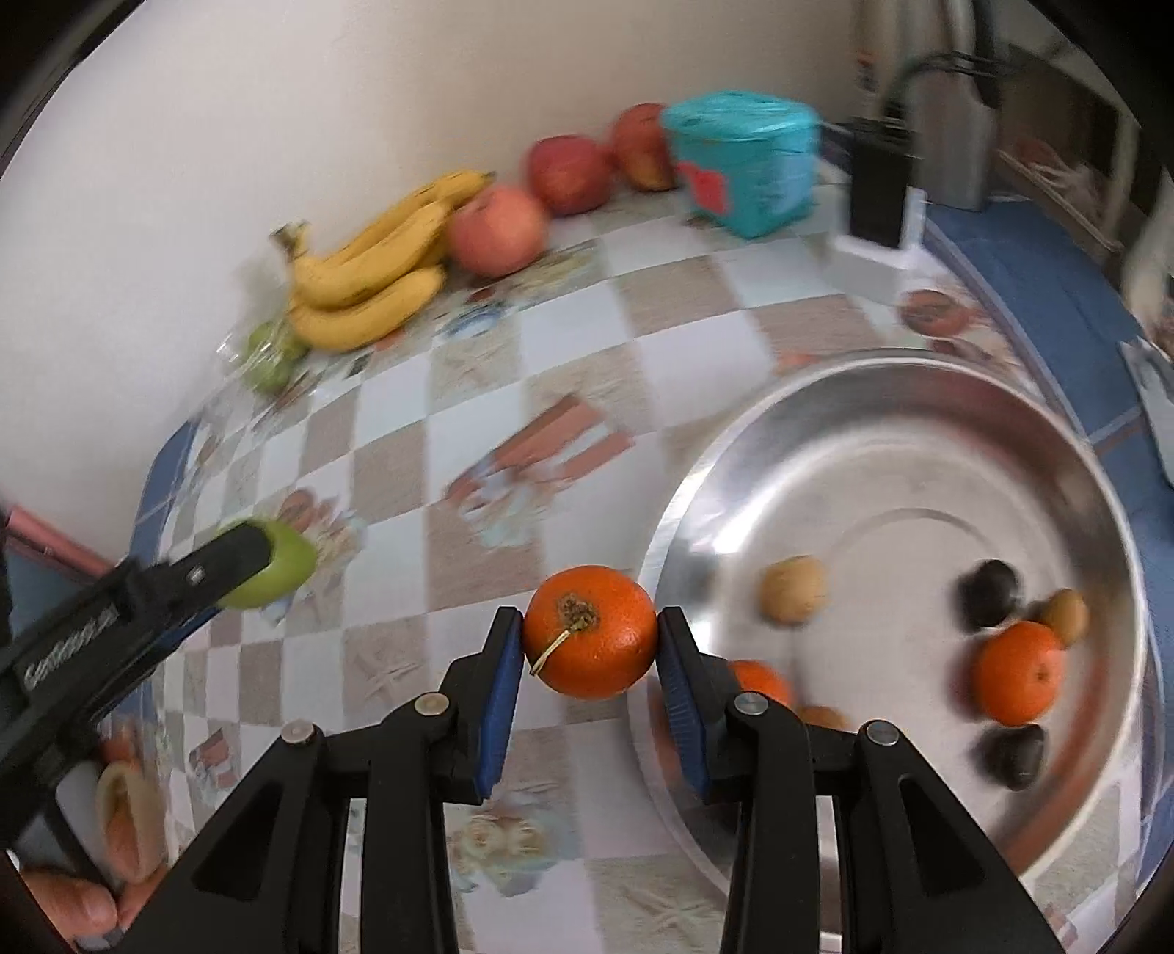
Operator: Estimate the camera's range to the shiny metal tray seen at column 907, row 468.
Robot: 0.159 meters
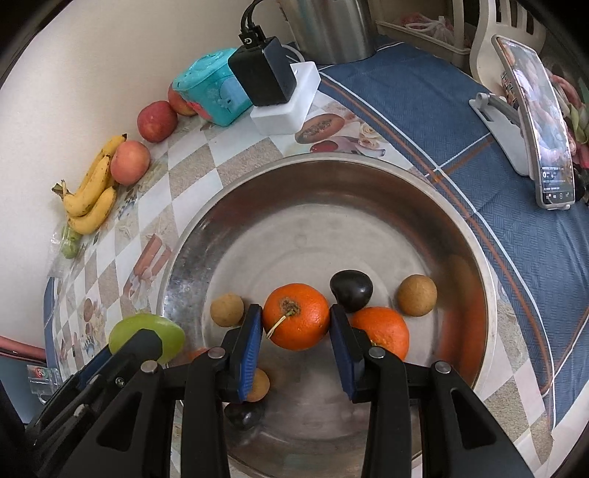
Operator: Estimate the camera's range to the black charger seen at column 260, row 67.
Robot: 0.140 meters
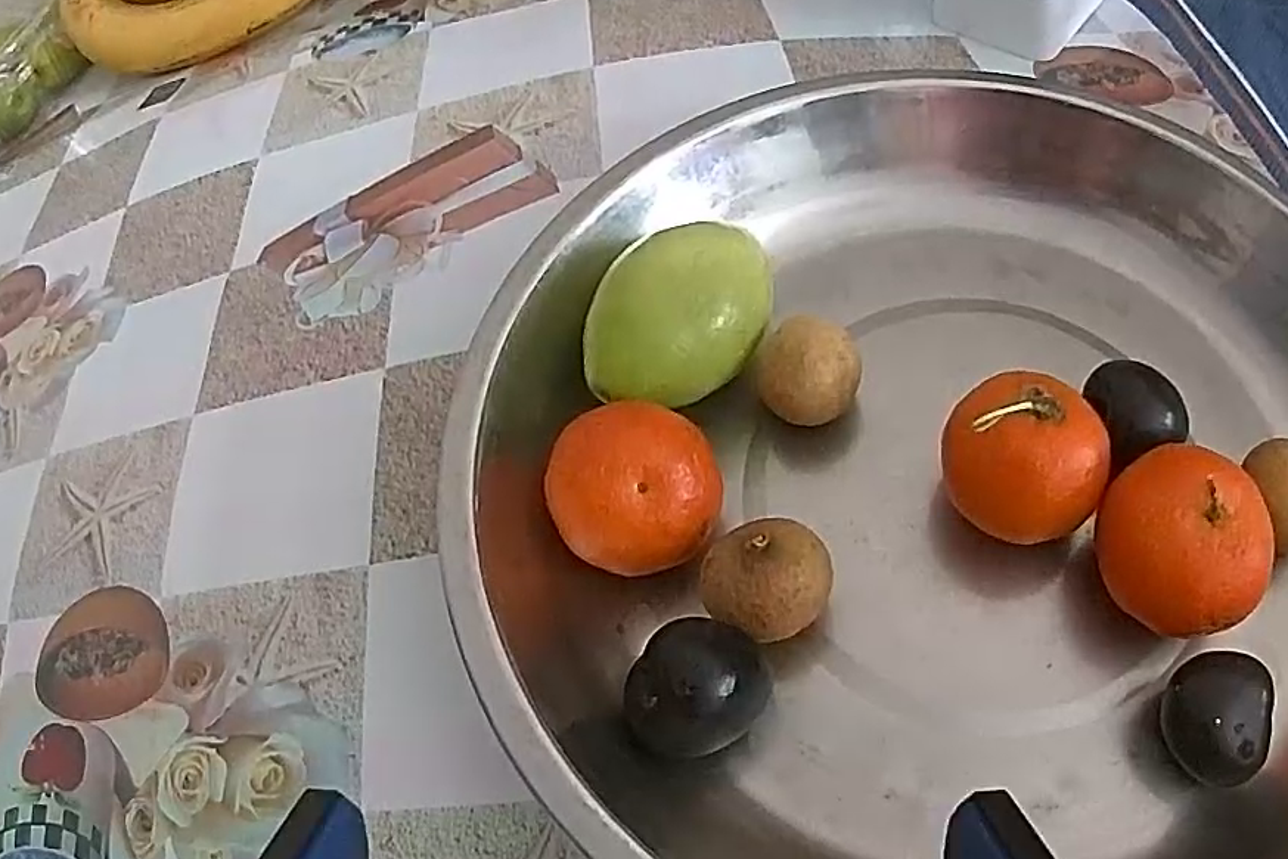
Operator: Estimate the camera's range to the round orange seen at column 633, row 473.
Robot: 0.179 meters
